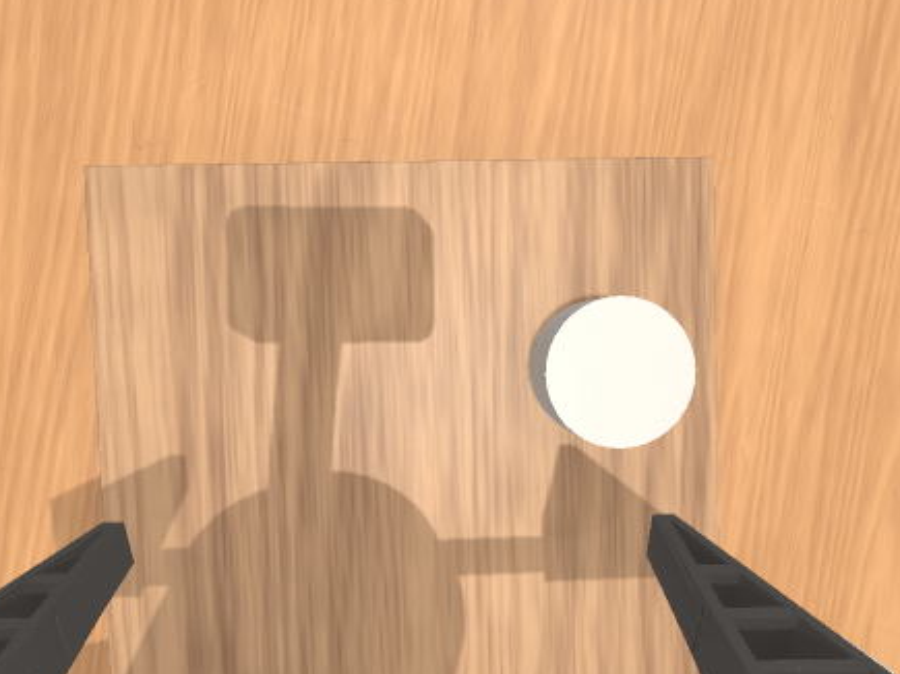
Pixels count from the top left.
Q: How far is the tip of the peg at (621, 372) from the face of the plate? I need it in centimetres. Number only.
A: 2.0
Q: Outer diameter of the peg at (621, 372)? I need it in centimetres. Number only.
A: 4.2
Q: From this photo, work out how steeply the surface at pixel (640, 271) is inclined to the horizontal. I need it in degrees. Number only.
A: 0
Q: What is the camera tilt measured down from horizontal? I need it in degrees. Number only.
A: 85
